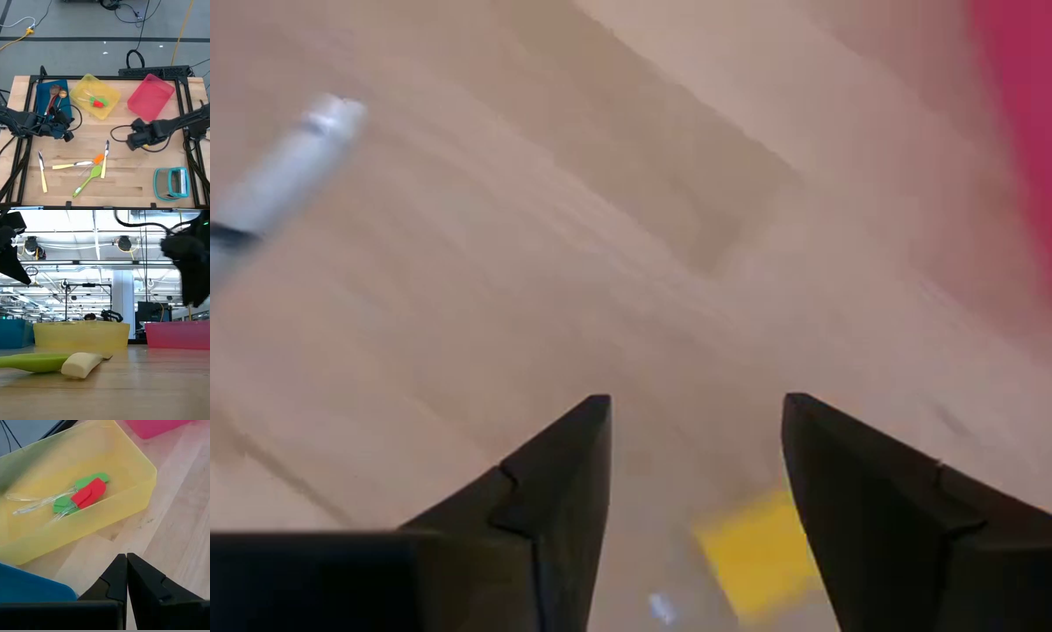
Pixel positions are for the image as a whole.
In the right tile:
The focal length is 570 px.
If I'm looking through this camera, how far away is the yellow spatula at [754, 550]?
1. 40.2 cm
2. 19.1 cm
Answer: 2
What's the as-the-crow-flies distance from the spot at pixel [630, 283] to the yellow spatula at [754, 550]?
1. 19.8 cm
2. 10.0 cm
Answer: 2
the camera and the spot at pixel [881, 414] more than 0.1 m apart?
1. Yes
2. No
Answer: 1
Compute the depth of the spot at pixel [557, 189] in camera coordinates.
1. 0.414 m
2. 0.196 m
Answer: 2
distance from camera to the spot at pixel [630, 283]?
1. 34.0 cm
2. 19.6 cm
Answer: 2
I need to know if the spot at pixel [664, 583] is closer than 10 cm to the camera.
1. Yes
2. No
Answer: 2
